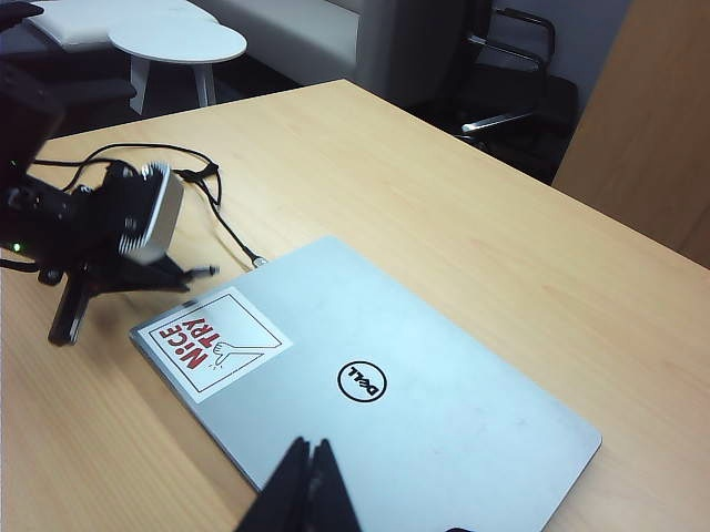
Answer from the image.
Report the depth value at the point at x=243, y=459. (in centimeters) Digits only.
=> 34
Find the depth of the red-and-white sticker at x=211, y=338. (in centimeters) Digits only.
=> 42
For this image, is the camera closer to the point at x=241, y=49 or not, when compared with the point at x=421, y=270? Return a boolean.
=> false
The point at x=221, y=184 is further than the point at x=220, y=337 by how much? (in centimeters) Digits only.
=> 22
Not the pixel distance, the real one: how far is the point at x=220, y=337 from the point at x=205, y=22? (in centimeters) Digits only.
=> 225
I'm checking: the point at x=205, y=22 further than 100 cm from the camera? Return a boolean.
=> true
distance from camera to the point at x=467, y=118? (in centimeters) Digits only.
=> 210
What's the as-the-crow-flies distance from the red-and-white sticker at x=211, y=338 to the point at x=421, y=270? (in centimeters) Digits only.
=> 24
